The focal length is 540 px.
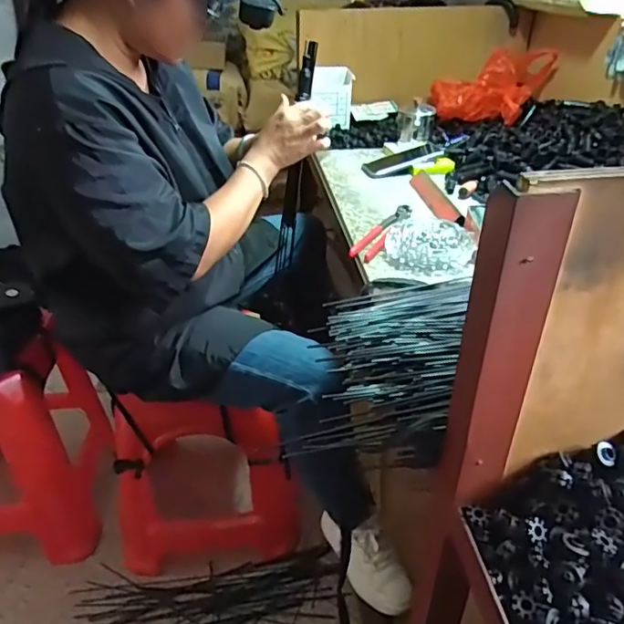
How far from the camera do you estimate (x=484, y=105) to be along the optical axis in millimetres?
1416

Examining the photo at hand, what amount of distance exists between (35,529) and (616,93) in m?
1.579

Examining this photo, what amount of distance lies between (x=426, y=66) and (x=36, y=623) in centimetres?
165.3

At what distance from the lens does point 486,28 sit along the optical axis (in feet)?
4.772

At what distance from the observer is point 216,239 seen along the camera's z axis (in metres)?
0.813

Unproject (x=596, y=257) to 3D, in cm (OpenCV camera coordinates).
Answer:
(17.5, -3.3, 33.5)

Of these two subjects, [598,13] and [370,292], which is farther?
[598,13]

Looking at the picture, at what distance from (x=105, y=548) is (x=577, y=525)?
1216 mm

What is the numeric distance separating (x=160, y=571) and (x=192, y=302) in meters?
0.711

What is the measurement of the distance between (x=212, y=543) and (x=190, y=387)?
21.64 inches

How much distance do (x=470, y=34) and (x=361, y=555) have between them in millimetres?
1327

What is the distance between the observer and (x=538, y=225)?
313 mm

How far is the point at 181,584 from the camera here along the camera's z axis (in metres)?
1.223

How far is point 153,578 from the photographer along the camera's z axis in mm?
1229

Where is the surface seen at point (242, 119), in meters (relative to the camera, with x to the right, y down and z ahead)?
(-0.244, -0.676, 1.900)

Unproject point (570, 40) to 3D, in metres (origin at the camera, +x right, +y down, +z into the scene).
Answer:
(0.616, -0.646, 1.291)

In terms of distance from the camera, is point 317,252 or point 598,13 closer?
point 598,13

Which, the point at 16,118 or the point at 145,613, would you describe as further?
the point at 145,613

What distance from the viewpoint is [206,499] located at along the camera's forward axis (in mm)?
1427

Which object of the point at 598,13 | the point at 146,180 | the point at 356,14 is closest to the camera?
the point at 146,180

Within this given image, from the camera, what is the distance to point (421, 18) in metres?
1.425

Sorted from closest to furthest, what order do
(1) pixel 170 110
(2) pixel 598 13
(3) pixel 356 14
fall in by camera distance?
(1) pixel 170 110, (2) pixel 598 13, (3) pixel 356 14

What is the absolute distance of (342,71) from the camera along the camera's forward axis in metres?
1.405
